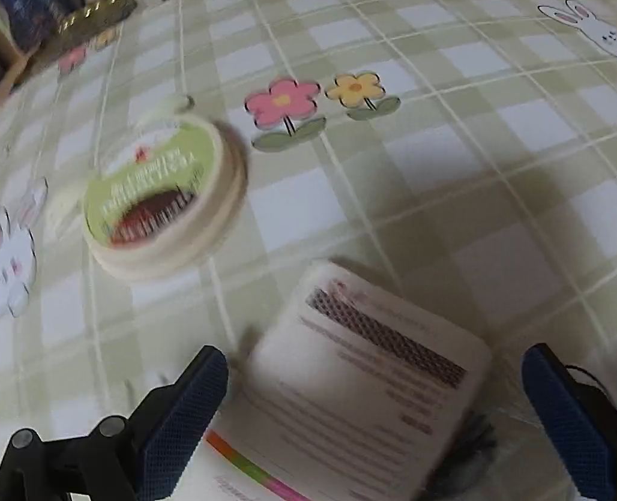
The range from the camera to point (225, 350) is 134 mm.
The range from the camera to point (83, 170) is 198 mm.
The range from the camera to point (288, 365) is 114 mm.
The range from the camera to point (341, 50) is 204 mm.
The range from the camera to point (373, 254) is 141 mm.
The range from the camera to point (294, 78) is 197 mm.
